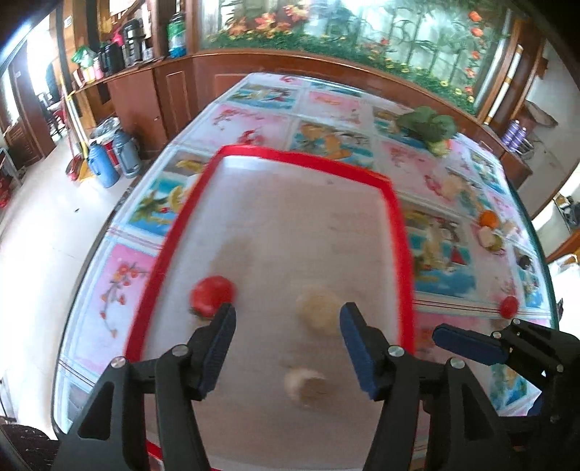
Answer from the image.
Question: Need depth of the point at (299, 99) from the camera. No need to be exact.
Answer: Approximately 0.38m.

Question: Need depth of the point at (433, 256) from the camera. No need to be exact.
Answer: Approximately 0.22m.

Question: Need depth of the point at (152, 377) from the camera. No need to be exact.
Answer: Approximately 0.06m.

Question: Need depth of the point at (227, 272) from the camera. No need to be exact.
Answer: Approximately 0.18m.

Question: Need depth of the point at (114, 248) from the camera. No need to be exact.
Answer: Approximately 0.17m.

